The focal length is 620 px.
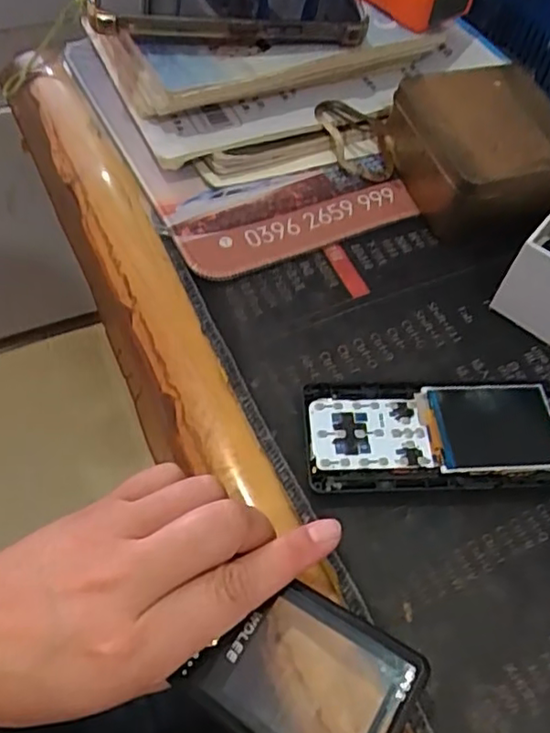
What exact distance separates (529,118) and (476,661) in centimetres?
30.3

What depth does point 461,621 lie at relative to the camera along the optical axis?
0.834ft

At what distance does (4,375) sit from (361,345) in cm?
109.5

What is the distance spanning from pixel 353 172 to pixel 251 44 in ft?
0.332

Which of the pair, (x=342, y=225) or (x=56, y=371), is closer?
(x=342, y=225)

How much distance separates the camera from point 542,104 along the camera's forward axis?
373 millimetres

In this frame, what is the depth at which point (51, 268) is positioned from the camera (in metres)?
1.106

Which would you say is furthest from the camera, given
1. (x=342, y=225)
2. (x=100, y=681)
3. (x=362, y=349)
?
(x=342, y=225)

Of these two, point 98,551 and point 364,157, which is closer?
point 98,551

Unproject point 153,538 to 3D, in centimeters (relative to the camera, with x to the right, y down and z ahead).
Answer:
(-4.5, 6.4, 23.3)

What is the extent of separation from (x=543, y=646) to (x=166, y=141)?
32.7 cm

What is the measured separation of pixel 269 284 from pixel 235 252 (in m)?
0.027

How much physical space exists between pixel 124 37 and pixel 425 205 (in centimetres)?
21.2

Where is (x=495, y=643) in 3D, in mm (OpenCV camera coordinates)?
(88, 110, 249)

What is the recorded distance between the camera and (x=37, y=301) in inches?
45.48

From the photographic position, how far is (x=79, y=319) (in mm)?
1232

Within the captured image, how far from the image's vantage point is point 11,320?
1.167m

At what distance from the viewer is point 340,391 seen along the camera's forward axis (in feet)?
0.974

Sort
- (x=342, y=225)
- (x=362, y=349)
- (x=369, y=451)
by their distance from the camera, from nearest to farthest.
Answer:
(x=369, y=451) → (x=362, y=349) → (x=342, y=225)

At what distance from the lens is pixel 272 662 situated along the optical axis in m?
0.248

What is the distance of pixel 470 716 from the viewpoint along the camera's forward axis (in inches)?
9.24

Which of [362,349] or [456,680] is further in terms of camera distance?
[362,349]

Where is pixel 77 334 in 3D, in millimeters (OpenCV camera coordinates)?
(-397, -65, 1245)
